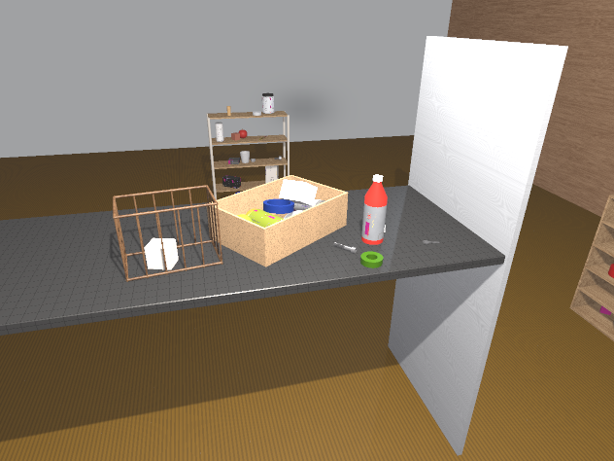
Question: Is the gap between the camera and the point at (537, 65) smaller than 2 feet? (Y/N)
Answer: N

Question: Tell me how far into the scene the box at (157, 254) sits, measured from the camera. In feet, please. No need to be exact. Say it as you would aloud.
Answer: four feet

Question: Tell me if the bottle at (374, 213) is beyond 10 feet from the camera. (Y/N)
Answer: N

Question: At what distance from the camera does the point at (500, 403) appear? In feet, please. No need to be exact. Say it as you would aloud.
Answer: six feet

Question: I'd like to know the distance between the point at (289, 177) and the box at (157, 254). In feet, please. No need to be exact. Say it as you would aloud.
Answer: two feet

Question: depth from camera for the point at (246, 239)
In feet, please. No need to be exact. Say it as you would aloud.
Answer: four feet

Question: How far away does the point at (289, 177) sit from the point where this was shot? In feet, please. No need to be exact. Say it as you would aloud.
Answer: five feet

